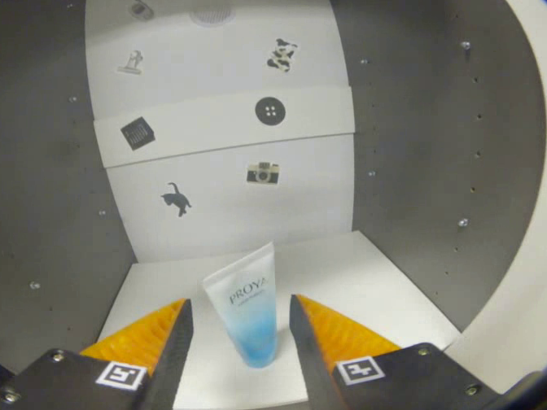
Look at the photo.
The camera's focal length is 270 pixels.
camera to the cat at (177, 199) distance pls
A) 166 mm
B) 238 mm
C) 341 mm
C)

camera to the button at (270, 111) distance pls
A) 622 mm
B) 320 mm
B)

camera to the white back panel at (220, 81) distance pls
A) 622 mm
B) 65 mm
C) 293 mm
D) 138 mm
C)

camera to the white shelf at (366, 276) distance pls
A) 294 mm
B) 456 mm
A)

